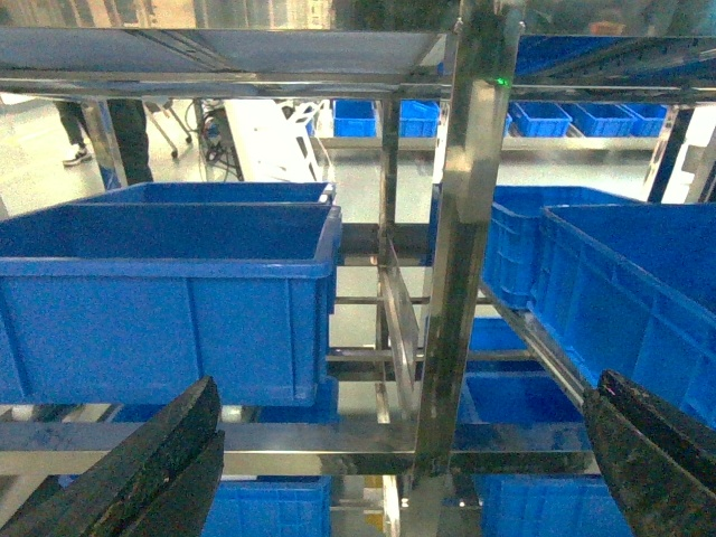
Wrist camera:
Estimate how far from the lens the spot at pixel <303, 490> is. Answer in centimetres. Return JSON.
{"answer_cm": 69.8}
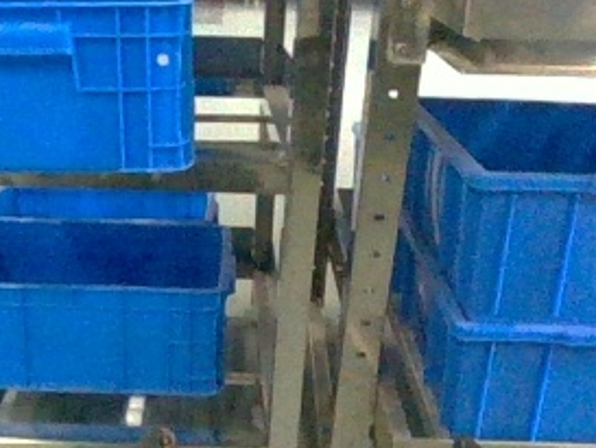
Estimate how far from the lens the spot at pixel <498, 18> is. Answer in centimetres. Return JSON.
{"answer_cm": 79.4}
